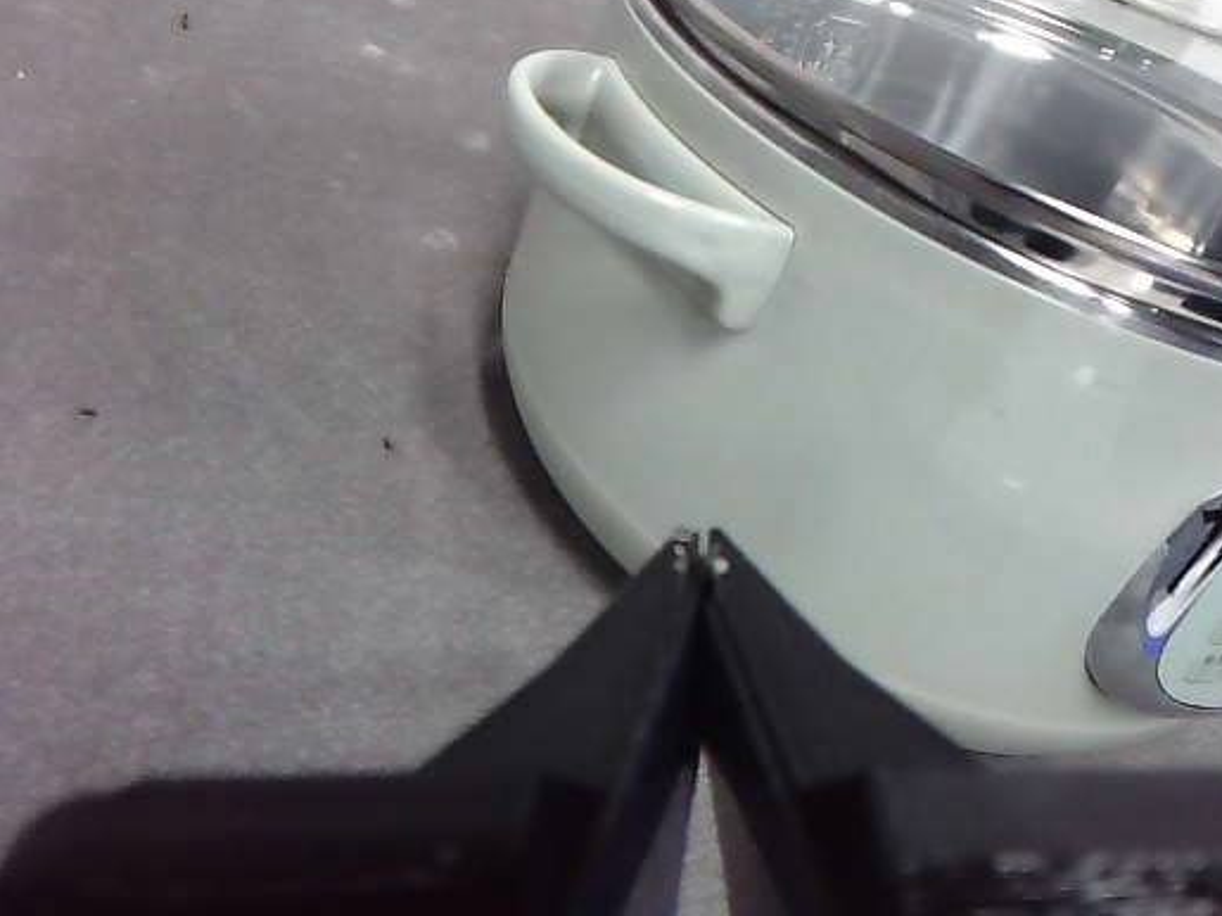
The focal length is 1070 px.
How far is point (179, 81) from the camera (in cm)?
41.0
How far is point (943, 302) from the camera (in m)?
0.192
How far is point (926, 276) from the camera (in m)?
0.192
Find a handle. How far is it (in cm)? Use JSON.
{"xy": [715, 233], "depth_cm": 19.5}
